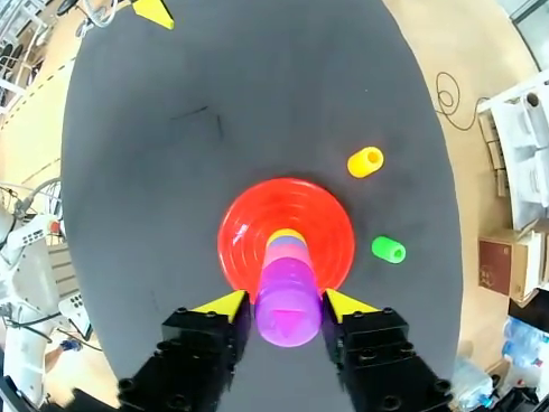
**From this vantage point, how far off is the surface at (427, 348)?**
Roughly 287 millimetres.

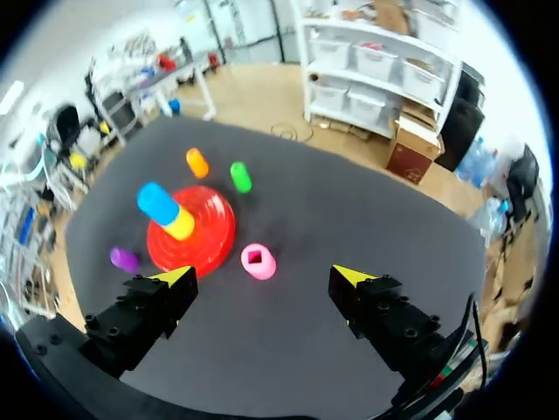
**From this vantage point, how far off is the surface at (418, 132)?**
Roughly 854 millimetres.

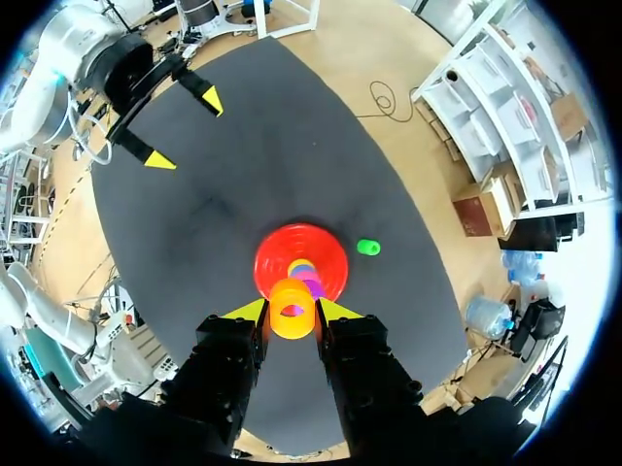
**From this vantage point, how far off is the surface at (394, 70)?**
Roughly 1203 millimetres.

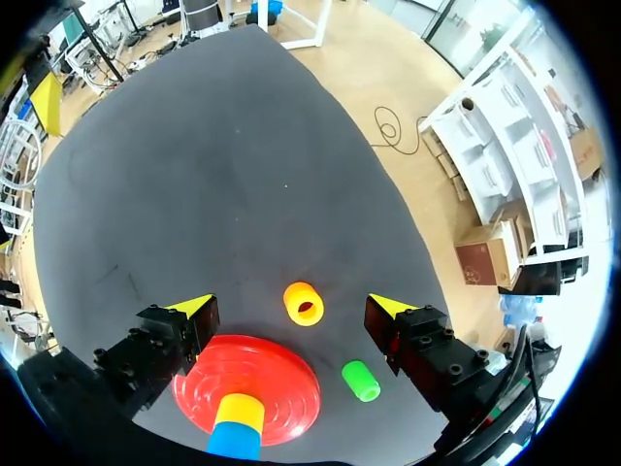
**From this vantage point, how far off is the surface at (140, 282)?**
Roughly 180 millimetres.

